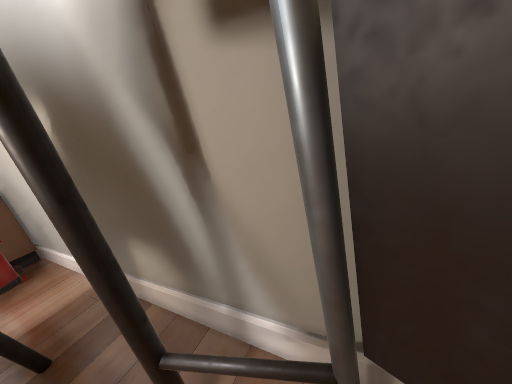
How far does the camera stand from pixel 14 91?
8.49 inches

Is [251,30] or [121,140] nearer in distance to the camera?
[251,30]

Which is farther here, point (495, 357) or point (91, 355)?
point (91, 355)

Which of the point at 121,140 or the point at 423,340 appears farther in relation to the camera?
the point at 121,140

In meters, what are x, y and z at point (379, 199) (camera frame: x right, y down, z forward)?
(0.103, 0.006, 0.161)

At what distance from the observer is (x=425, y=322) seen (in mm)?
171

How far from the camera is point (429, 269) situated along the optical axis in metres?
0.152

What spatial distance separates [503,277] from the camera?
121 millimetres

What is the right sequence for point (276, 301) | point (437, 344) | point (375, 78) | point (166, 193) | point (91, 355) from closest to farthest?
point (375, 78) < point (437, 344) < point (276, 301) < point (166, 193) < point (91, 355)

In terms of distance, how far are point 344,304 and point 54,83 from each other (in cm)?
75.2

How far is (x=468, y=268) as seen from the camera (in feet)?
0.435

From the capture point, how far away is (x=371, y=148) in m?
0.151

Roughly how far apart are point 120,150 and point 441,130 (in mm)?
547

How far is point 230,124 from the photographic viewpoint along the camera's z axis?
291 millimetres

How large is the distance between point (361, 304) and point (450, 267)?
10.8 cm

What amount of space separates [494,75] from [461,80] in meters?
0.012

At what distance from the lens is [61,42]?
40.0cm

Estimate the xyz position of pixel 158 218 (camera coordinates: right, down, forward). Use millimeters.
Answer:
(-247, 67, 487)

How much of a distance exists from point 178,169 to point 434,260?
0.386 meters

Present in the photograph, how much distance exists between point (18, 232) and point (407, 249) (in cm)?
202.6

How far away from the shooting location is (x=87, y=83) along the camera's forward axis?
41.2 centimetres

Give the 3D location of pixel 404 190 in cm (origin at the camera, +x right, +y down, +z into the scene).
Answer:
(11.2, -0.1, 14.5)

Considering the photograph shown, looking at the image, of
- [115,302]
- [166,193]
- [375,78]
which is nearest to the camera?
[375,78]
